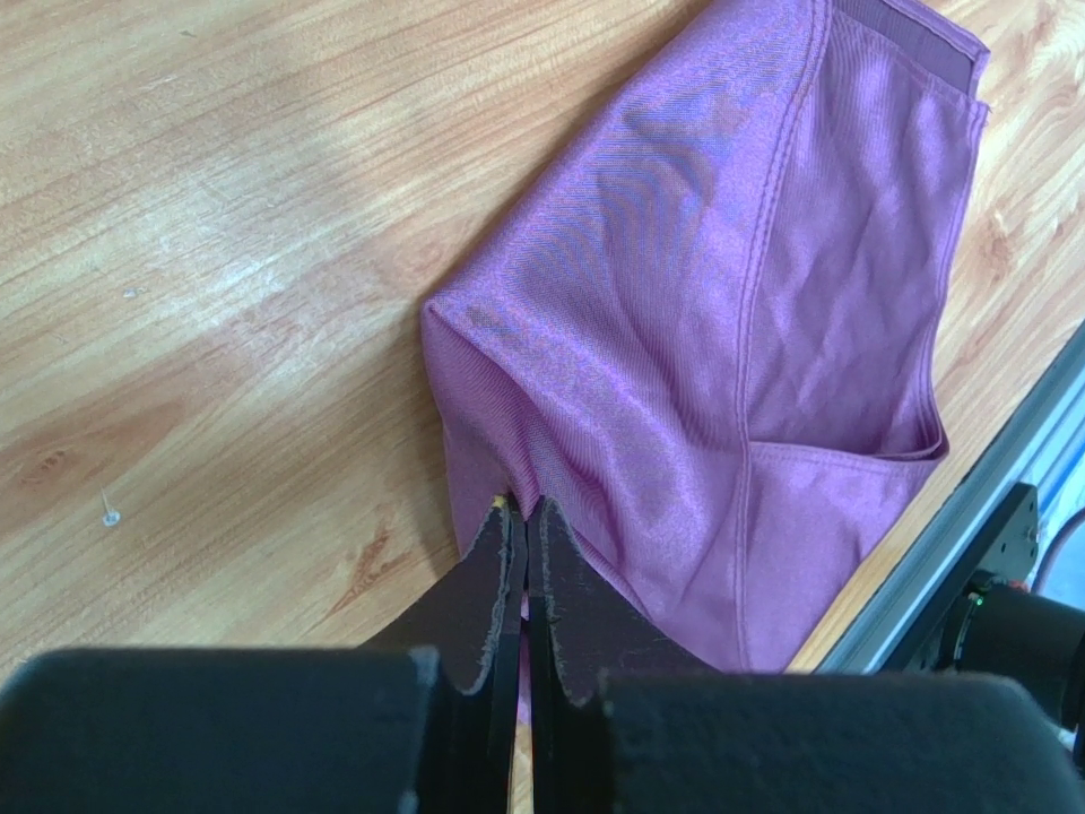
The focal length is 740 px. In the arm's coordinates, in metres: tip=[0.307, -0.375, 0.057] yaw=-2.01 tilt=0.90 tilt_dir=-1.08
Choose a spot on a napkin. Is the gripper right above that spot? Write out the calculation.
Napkin: at (749, 340)
Where the gripper would land: (417, 459)
Gap right in the picture ≈ 0.128 m
Gap up in the picture ≈ 0.025 m
Picture right, in the arm's axes = (cos(yaw), sin(yaw)) = (cos(-2.01), sin(-2.01)) = (-0.425, -0.905)
Picture up, in the arm's axes = (-sin(yaw), cos(yaw)) = (0.905, -0.425)
Move = gap right × picture right + gap up × picture up = 0.128 × (-0.425, -0.905) + 0.025 × (0.905, -0.425) = (-0.032, -0.126) m
Goal = tip + move = (0.307, -0.375) + (-0.032, -0.126) = (0.275, -0.501) m
Distance to move = √((-0.032)² + (-0.126)²) = 0.130 m
Lined up (within 0.02 m)? 0.130 ≥ 0.02, so no
